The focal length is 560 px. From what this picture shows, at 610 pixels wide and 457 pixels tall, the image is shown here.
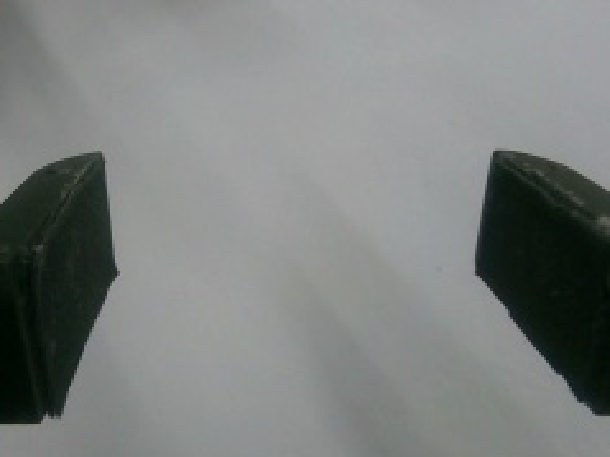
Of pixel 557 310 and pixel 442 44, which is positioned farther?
pixel 442 44

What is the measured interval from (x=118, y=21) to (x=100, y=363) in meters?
0.168

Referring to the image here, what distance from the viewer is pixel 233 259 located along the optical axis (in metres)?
0.184

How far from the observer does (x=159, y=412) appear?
16.0 centimetres

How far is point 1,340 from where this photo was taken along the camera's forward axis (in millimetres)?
70

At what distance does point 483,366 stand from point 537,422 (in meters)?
0.018

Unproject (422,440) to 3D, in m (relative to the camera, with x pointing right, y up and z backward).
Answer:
(0.030, -0.055, -0.151)

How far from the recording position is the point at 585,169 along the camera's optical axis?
188 millimetres

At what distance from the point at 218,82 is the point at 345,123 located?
0.193ft

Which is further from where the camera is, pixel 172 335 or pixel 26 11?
pixel 26 11

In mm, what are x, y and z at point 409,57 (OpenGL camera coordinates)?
(41, 68, -223)

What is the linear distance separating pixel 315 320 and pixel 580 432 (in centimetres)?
7.4

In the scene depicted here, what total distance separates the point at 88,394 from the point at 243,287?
5.8 centimetres

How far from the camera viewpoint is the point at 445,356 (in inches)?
6.35

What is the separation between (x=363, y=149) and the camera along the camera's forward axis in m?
0.202

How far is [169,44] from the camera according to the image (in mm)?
243

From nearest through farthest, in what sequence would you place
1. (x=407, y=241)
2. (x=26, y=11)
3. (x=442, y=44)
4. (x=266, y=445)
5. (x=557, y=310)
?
(x=557, y=310) < (x=266, y=445) < (x=407, y=241) < (x=442, y=44) < (x=26, y=11)

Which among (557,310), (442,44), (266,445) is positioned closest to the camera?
(557,310)

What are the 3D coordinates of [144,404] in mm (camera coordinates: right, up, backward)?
(-48, -52, -162)

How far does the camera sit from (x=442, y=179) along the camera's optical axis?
192 millimetres

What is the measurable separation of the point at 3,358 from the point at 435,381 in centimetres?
11.8

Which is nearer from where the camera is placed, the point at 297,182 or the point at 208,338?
the point at 208,338

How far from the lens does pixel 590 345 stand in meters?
0.083
